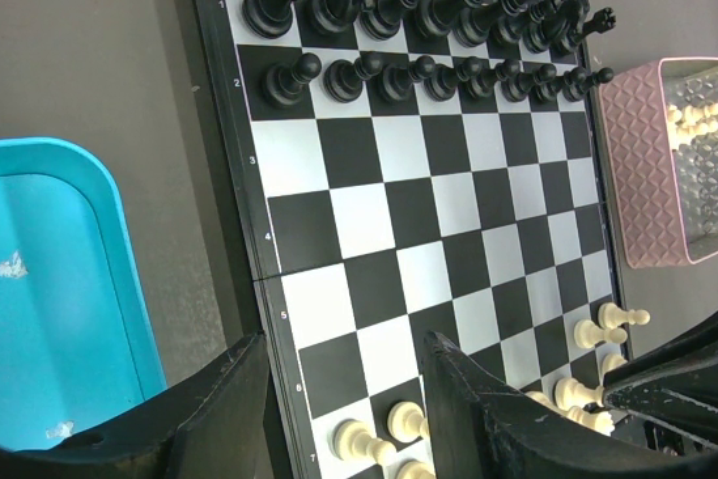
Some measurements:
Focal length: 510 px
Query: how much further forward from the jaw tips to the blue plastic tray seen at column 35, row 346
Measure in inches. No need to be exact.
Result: 1 in.
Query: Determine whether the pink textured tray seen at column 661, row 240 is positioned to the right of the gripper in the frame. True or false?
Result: True.
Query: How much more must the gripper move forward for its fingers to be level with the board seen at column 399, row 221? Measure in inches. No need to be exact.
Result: 5 in.
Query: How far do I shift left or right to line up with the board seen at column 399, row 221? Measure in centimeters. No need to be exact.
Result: 3 cm to the right.
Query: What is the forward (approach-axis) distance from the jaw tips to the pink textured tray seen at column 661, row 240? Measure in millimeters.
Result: 223 mm.
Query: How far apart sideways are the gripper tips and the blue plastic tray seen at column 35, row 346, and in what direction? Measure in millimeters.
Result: 120 mm to the left.
